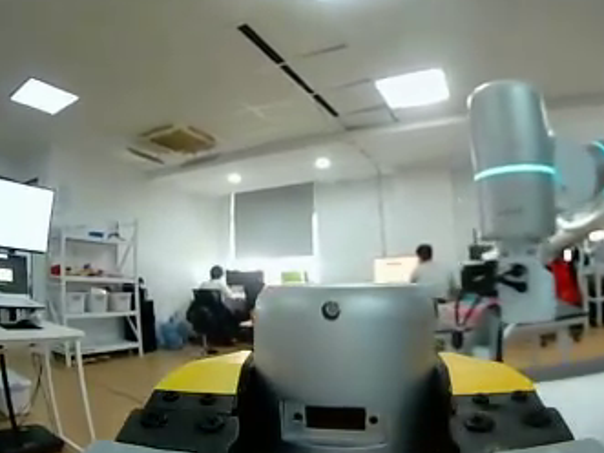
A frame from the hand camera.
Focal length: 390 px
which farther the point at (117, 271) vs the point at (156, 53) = The point at (117, 271).
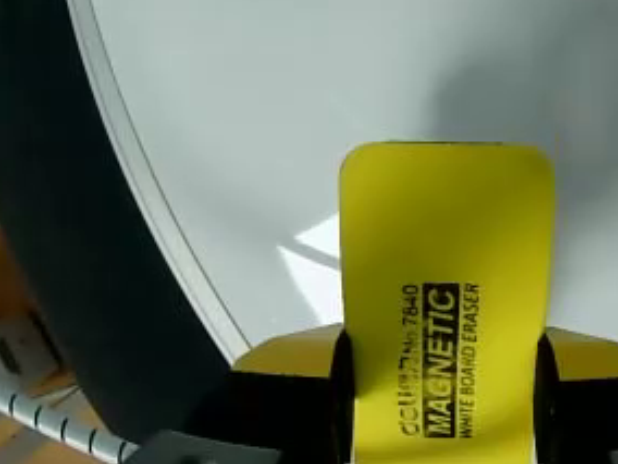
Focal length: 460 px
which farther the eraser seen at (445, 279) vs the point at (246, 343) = The point at (246, 343).
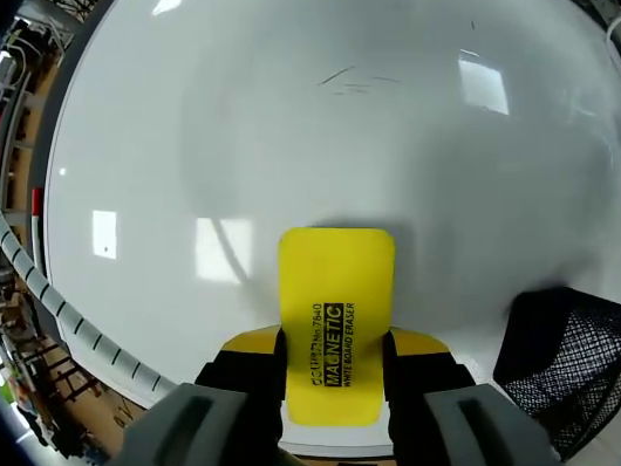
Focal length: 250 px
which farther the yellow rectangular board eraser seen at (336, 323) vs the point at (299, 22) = The point at (299, 22).
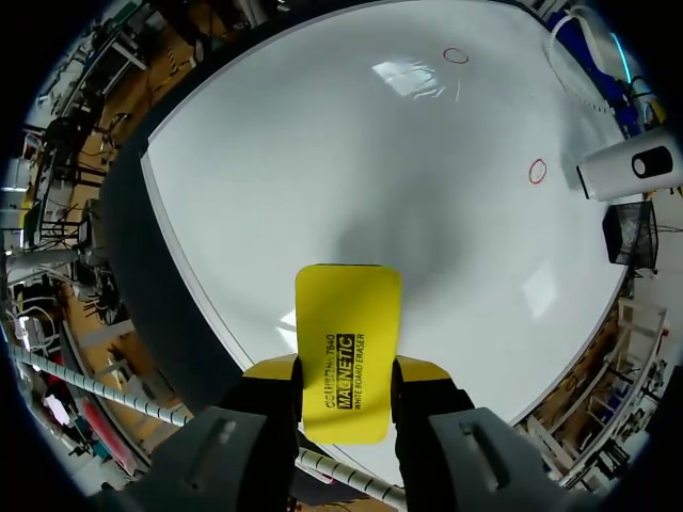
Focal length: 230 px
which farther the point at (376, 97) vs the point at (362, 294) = The point at (376, 97).
